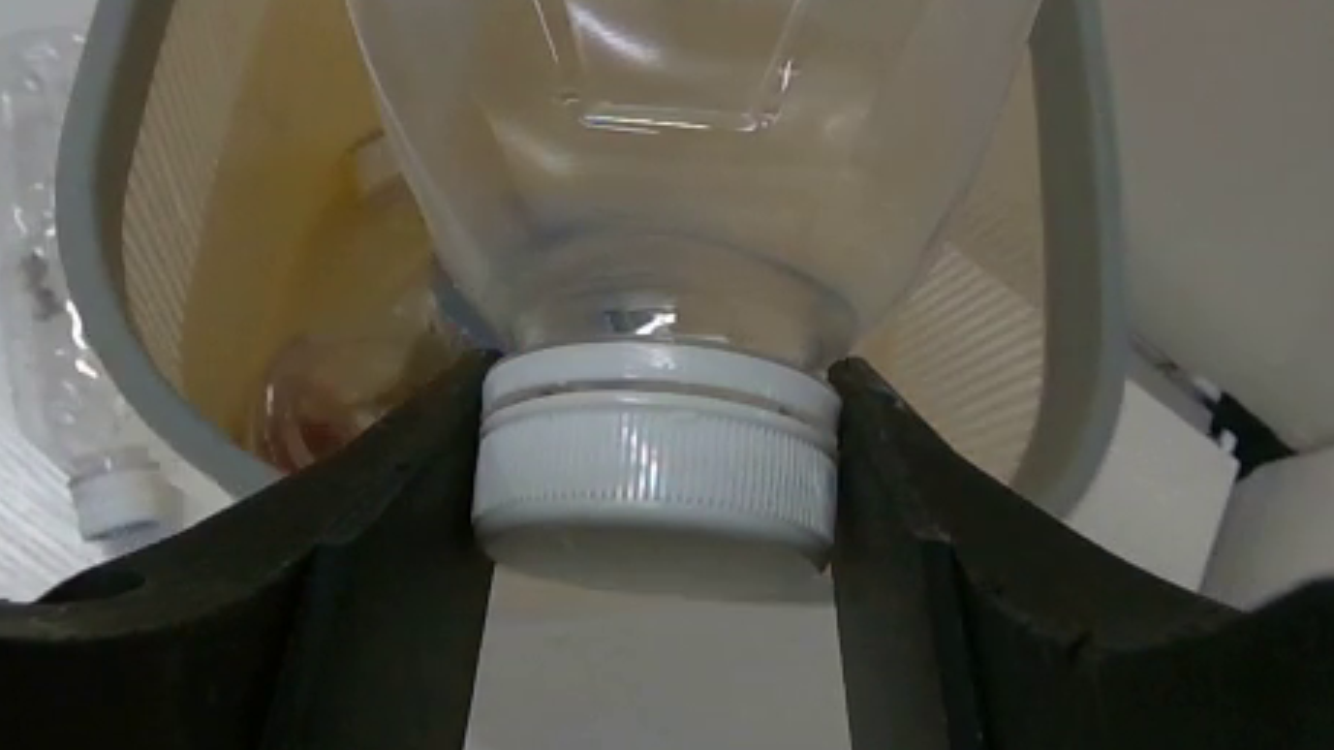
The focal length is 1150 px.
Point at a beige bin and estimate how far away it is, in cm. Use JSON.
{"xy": [233, 10], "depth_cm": 29.1}
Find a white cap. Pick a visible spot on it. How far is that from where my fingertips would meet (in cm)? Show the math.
Where the fingertips would meet: at (663, 380), depth ≈ 14.9 cm
White cap: at (640, 466), depth ≈ 11.3 cm
Forward = object depth − fingertip depth = 11.3 − 14.9 = -3.6 cm
Right of the fingertips ≈ -0.1 cm
Down from the fingertips ≈ 0.4 cm
Straight-line distance = √(forward² + right² + down²) = √((-3.6)² + (-0.1)² + 0.4²) = 3.6 cm
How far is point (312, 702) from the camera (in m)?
0.07
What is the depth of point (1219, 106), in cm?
54.1
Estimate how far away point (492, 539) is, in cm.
11.9
